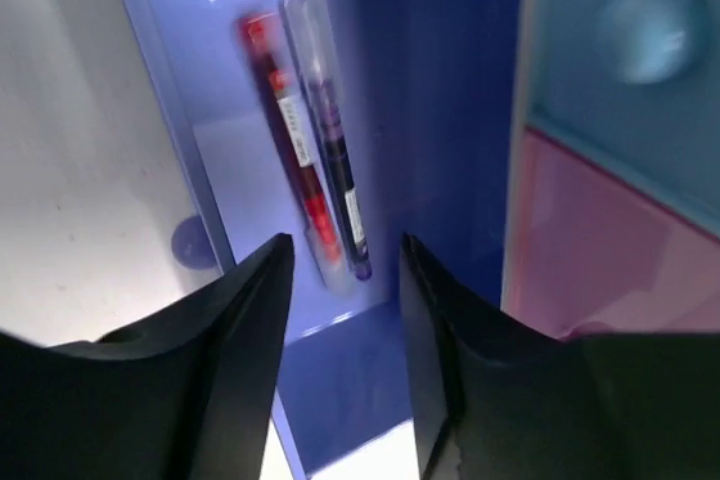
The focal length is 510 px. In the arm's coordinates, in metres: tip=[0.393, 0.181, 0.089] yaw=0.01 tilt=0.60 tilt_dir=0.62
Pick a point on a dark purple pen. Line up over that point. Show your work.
Dark purple pen: pixel (334, 164)
Spot straight below the gripper: (261, 144)
Offset right in the picture ≈ 0.030 m
Offset up in the picture ≈ -0.014 m
Picture right, in the arm's axes = (cos(yaw), sin(yaw)) = (cos(0.01), sin(0.01)) = (1.000, 0.010)
Picture up, in the arm's axes = (-sin(yaw), cos(yaw)) = (-0.010, 1.000)
Move = offset right · picture right + offset up · picture up = 0.030 · (1.000, 0.010) + (-0.014) · (-0.010, 1.000) = (0.030, -0.014) m
New position = tip + move = (0.393, 0.181) + (0.030, -0.014) = (0.423, 0.167) m
Length of the move = √(0.030² + (-0.014)²) = 0.033 m
Lined up already (within 0.02 m)? 0.033 ≥ 0.02, so no
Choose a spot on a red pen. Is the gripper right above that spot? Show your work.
Red pen: pixel (292, 151)
Spot straight below the gripper: (261, 144)
Offset right in the picture ≈ 0.012 m
Offset up in the picture ≈ -0.005 m
Picture right, in the arm's axes = (cos(yaw), sin(yaw)) = (cos(0.01), sin(0.01)) = (1.000, 0.010)
Picture up, in the arm's axes = (-sin(yaw), cos(yaw)) = (-0.010, 1.000)
Move = offset right · picture right + offset up · picture up = 0.012 · (1.000, 0.010) + (-0.005) · (-0.010, 1.000) = (0.012, -0.005) m
New position = tip + move = (0.393, 0.181) + (0.012, -0.005) = (0.405, 0.176) m
Length of the move = √(0.012² + (-0.005)²) = 0.013 m
Lined up (within 0.02 m)? 0.013 < 0.02, so yes
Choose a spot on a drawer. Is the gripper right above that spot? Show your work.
Drawer: pixel (379, 376)
Spot straight below the gripper: (261, 144)
Offset right in the picture ≈ 0.034 m
Offset up in the picture ≈ -0.119 m
Picture right, in the arm's axes = (cos(yaw), sin(yaw)) = (cos(0.01), sin(0.01)) = (1.000, 0.010)
Picture up, in the arm's axes = (-sin(yaw), cos(yaw)) = (-0.010, 1.000)
Move = offset right · picture right + offset up · picture up = 0.034 · (1.000, 0.010) + (-0.119) · (-0.010, 1.000) = (0.035, -0.119) m
New position = tip + move = (0.393, 0.181) + (0.035, -0.119) = (0.428, 0.062) m
Length of the move = √(0.035² + (-0.119)²) = 0.124 m
Lined up (within 0.02 m)? 0.124 ≥ 0.02, so no
